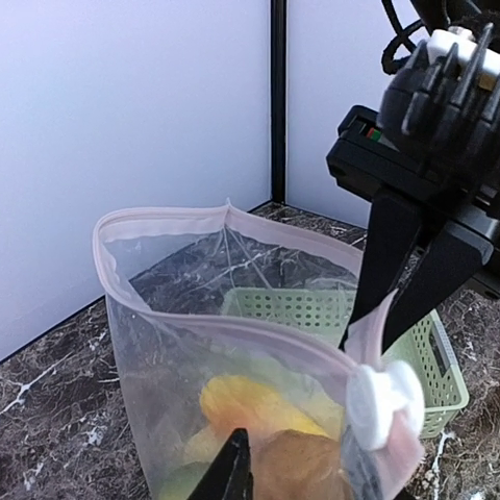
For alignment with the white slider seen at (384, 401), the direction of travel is right.
